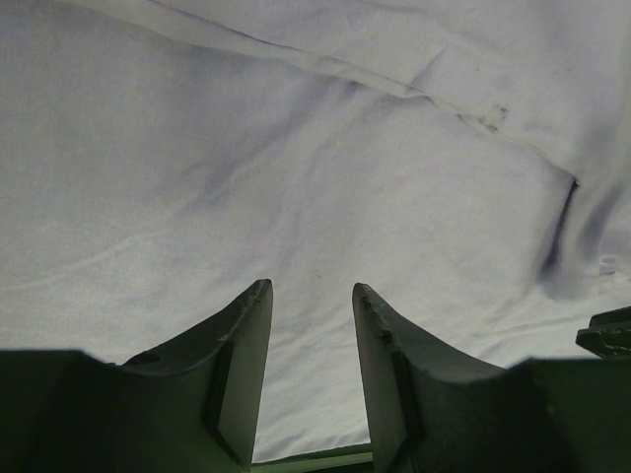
Query: From this vantage point, how far off is the point at x=63, y=142? Report lengths in inches. Tell me briefly.
Result: Depth: 6.0 in.
Query: Assess if the point at x=343, y=90 is at a larger distance from the camera than the point at x=195, y=433.
Result: Yep.
Query: Which is closer to where the photo was taken from, the point at x=455, y=402 or the point at x=271, y=173? Tell me briefly.
Result: Closer: the point at x=455, y=402
Query: need distance the point at x=343, y=90 to the point at x=195, y=433
Report lengths in inches. Tell me briefly.
Result: Close to 6.5 in.
Query: Work out how far the point at x=455, y=402 is from the point at x=392, y=96. Report lengths in inches. Tell me briefly.
Result: About 7.1 in, straight-line.
